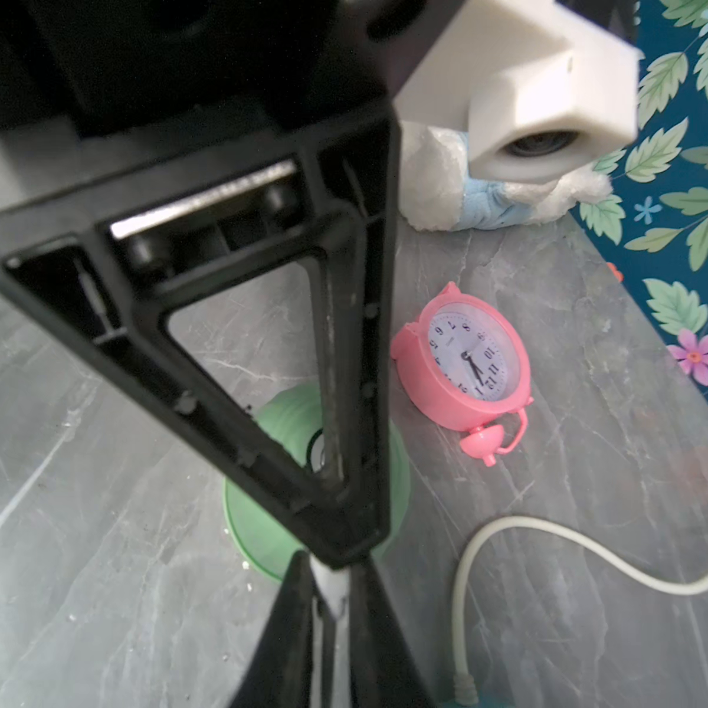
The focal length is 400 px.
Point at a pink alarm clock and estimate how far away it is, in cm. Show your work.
Location: (461, 357)
Edges: (428, 417), (515, 330)
Size in the image = sqrt((515 - 428)^2 + (417 - 330)^2) = 123 px
Real size: about 10.7 cm
Distance = focal length * real size / size in the image = 400 * 10.7 / 123 = 34.8 cm
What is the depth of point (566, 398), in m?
0.39
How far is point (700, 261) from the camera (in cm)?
44.1
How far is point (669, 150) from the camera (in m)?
0.45
